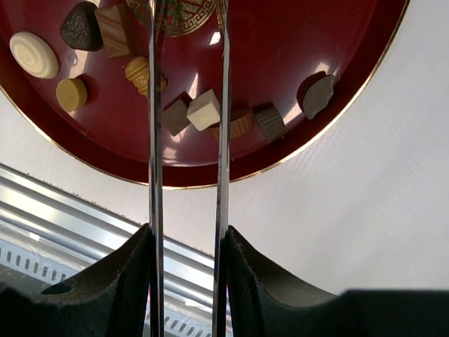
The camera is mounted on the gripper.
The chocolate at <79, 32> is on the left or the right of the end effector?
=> Left.
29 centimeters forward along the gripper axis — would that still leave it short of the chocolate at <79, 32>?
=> No.
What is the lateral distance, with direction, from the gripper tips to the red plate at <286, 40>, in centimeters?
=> Right 6.9 centimeters.
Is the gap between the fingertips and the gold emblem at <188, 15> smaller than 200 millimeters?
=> Yes.
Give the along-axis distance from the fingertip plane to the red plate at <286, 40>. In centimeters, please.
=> Approximately 14.7 centimeters.
